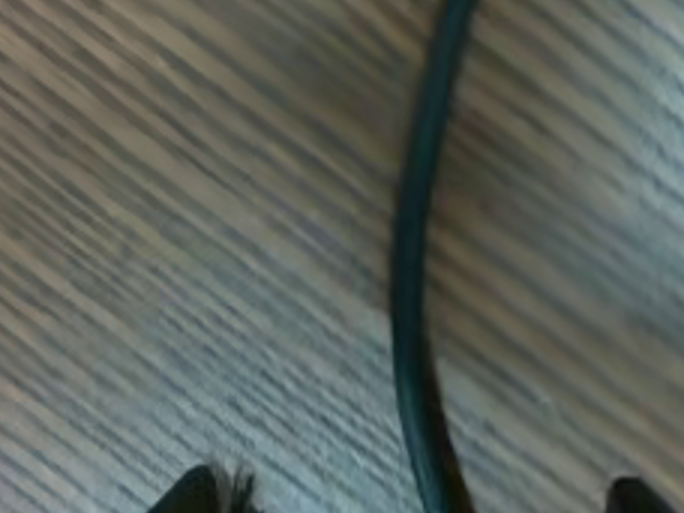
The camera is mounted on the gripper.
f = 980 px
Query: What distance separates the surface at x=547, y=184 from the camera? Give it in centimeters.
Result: Looks like 12.5 cm.
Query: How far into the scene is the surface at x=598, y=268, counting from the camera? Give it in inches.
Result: That's 5.0 in.
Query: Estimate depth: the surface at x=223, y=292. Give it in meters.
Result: Roughly 0.137 m.
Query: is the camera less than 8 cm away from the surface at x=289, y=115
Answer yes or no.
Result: No.
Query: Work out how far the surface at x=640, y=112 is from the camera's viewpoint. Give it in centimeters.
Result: Depth: 12.1 cm.
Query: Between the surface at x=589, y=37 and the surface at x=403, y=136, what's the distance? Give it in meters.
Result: They're about 0.027 m apart.
